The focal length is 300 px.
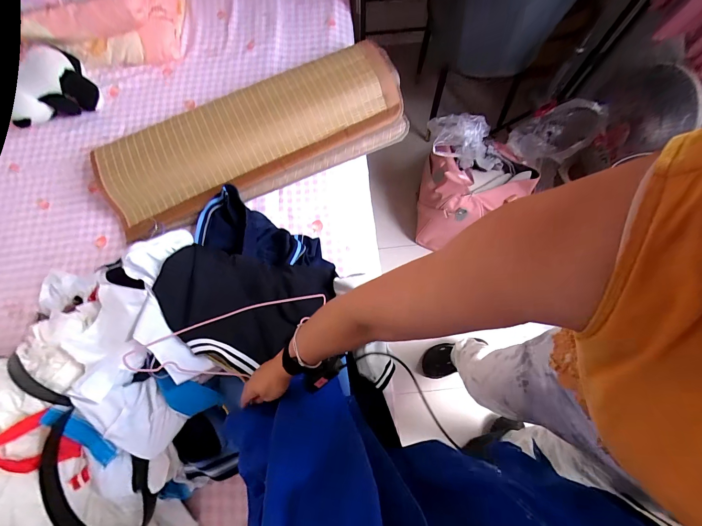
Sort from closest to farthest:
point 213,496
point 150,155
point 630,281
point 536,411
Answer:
point 630,281 → point 536,411 → point 213,496 → point 150,155

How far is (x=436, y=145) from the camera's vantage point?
0.981m

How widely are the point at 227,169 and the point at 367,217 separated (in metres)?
0.415

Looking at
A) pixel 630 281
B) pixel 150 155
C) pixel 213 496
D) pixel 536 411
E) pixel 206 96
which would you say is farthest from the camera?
pixel 206 96

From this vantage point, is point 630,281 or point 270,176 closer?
point 630,281

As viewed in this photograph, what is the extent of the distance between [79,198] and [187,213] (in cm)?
34.1

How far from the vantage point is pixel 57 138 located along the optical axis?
35.97 inches

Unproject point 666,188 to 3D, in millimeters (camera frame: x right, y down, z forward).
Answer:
(157, -37, 152)

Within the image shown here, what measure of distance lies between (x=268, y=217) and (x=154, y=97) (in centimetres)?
59.0

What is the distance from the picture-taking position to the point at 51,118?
915mm

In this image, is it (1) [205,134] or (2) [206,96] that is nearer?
(1) [205,134]

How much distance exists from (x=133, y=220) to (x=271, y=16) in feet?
2.681

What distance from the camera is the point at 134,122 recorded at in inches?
36.78

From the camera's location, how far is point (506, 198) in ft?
3.469

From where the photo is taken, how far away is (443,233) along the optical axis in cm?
115.7

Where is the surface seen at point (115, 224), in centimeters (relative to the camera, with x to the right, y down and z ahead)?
(-66.2, -10.9, 85.3)

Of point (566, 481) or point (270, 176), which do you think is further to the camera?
point (270, 176)

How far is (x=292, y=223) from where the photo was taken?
83.6cm

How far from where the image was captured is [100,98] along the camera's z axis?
0.936 meters

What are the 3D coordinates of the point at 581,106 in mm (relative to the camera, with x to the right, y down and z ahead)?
(740, -502, 977)

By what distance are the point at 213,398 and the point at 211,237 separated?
385 mm

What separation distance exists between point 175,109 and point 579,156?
1388 mm

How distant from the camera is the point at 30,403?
21.88 inches
